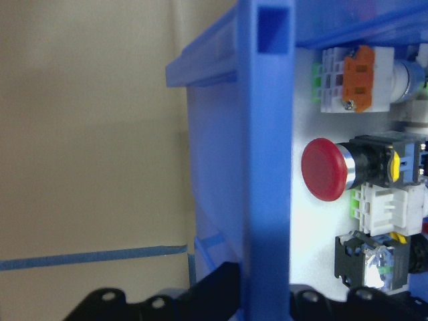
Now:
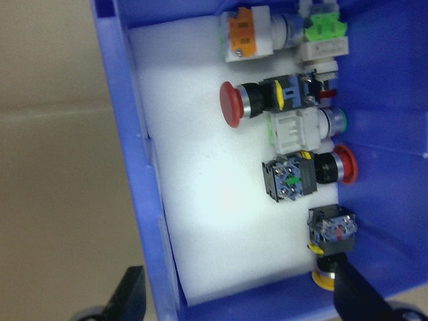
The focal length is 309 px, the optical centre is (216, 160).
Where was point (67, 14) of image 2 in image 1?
out of view
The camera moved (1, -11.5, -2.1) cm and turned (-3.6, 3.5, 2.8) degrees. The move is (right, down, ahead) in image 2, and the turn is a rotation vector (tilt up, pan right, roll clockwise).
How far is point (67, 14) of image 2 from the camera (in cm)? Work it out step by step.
In image 1: out of view, so can't triangulate
Estimated depth ≈ 25.8 cm
